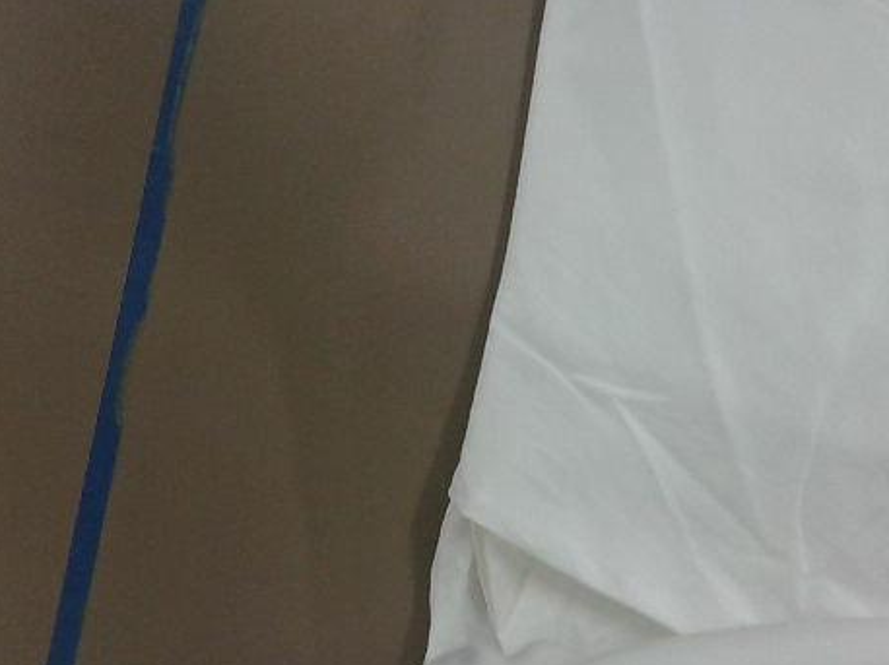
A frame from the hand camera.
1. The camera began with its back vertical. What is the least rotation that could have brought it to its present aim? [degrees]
84°
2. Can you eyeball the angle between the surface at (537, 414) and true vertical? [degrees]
85°
